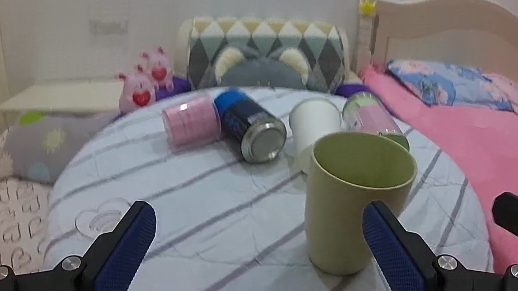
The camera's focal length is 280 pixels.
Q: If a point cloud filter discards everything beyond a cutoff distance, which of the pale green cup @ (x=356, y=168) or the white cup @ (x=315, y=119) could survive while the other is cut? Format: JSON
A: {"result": "the pale green cup"}
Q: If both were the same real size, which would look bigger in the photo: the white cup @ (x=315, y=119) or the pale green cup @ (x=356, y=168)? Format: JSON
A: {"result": "the pale green cup"}
